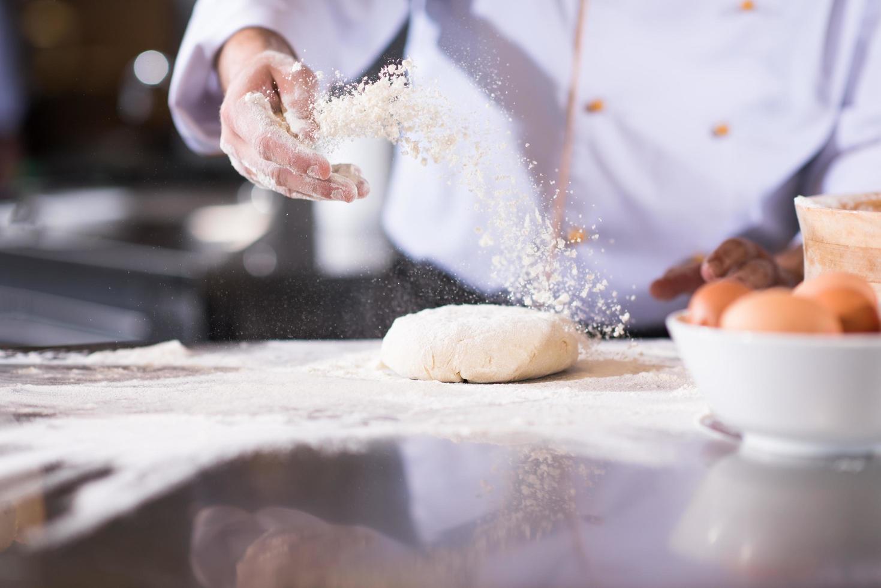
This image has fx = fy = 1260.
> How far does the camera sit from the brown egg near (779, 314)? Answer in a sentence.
The brown egg near (779, 314) sits about 0.684 m away.
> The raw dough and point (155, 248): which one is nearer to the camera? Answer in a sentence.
The raw dough is nearer.
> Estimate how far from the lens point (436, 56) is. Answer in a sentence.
Its depth is about 1.061 m.
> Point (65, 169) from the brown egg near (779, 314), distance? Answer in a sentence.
My estimate is 0.748 m.
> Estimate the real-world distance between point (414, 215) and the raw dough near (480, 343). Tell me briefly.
Straight line: 0.230 m.
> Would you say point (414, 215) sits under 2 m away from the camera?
yes
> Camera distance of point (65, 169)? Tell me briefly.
Approximately 1.189 m.
